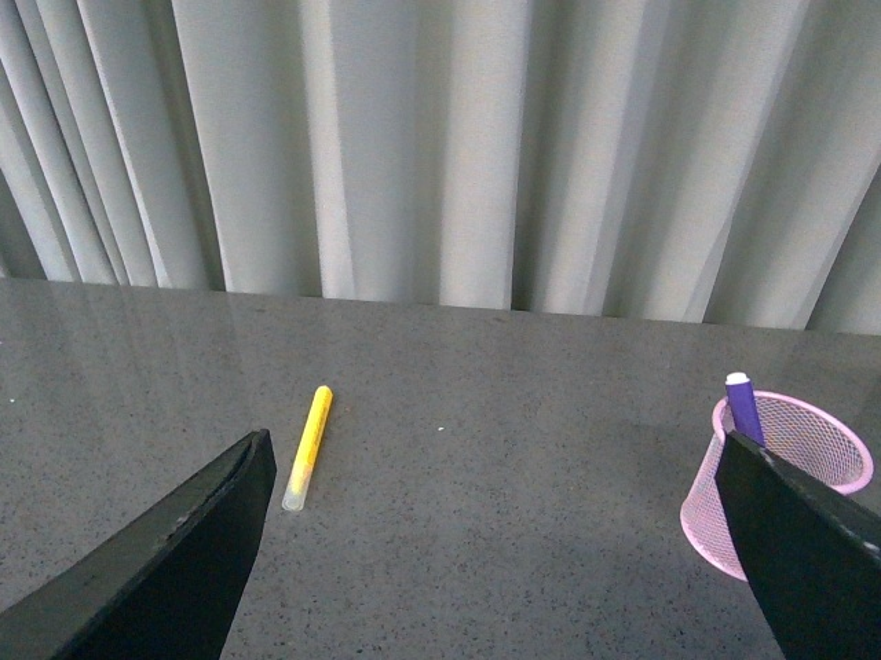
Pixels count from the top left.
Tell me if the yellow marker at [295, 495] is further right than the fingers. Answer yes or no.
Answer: no
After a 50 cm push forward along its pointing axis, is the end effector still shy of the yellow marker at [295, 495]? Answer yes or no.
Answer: no
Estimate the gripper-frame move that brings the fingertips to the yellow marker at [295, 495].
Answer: left by 11.5 cm; down by 23.1 cm; forward by 21.3 cm
